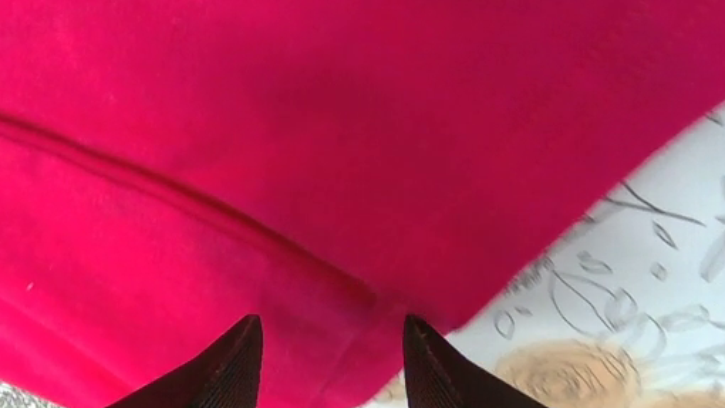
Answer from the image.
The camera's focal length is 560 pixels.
If the hand sits mid-frame, which side of it, left or right, has less room to spare because of the floral cloth seen at (x=650, y=321)?
right
Is a right pan the correct fix for the floral cloth seen at (x=650, y=321) being off-centre?
yes
